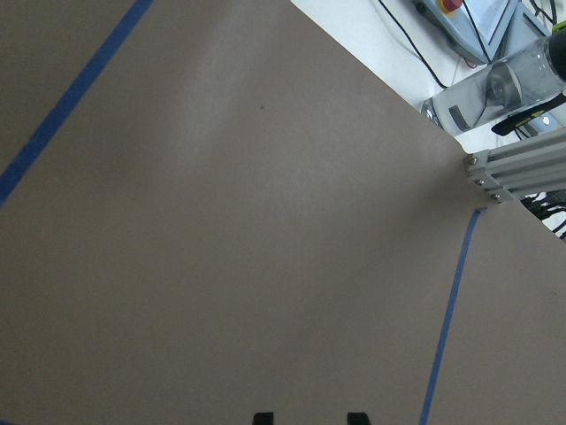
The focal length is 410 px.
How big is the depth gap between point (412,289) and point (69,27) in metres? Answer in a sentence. Relative to the camera, point (412,289) is deeper than point (69,27) by 0.125 m.
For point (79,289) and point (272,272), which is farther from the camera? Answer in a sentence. From the camera's viewpoint, the farther of point (79,289) and point (272,272) is point (272,272).
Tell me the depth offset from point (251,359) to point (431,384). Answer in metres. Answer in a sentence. How much farther point (431,384) is than point (251,359) from the camera: 0.088 m.
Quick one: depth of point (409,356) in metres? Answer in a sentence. Measured from the camera, point (409,356) is 0.390 m away.
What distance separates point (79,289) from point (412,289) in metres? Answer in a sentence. A straight line from point (79,289) to point (412,289) would be 0.298 m long.
